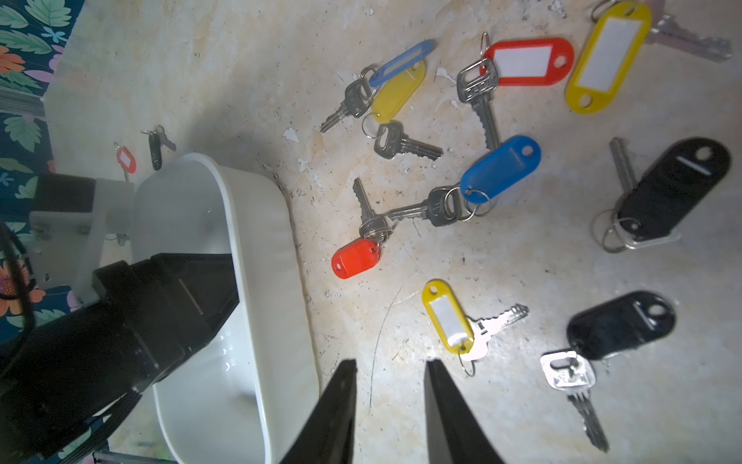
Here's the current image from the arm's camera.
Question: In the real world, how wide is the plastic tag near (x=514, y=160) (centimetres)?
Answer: 2.1 centimetres or so.

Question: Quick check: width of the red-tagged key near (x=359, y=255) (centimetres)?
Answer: I'd estimate 2.3 centimetres.

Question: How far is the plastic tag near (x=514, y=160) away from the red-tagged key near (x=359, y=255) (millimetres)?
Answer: About 122 millimetres.

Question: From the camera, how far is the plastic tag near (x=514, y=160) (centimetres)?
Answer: The plastic tag near (x=514, y=160) sits about 15.1 centimetres away.

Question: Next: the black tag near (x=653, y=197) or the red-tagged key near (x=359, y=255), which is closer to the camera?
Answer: Closer: the black tag

